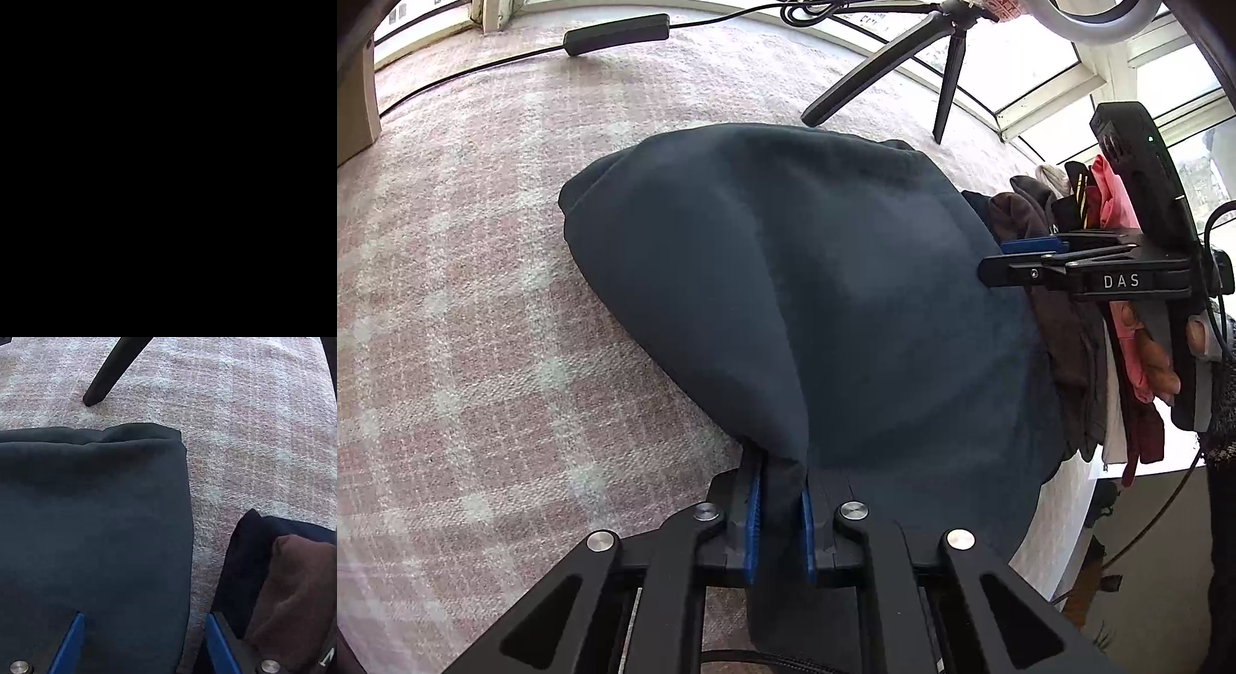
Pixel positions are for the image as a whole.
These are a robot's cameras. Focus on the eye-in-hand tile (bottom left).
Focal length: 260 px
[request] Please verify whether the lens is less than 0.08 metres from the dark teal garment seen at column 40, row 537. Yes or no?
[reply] No
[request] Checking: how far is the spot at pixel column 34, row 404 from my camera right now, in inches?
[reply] About 7.3 inches
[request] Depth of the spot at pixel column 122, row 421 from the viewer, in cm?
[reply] About 18.0 centimetres
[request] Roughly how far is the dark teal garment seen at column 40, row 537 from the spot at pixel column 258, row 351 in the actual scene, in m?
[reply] About 0.232 metres
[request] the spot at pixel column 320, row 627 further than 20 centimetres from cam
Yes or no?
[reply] No
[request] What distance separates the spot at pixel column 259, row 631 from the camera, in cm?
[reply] About 9.2 centimetres
